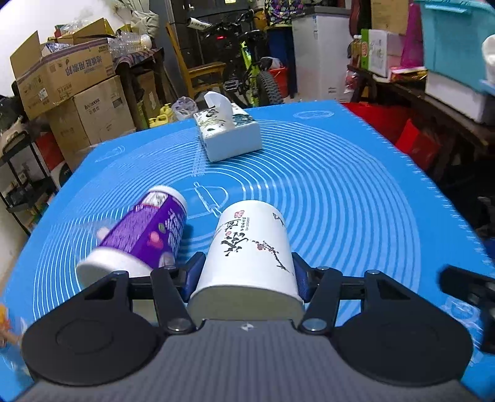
<question>Find the true width of the tissue box.</question>
<answer>8.3 centimetres</answer>
<question>How far are the purple cup @ column 145, row 235 and the white cup @ column 251, row 257 from each other?</question>
<answer>9.7 centimetres</answer>
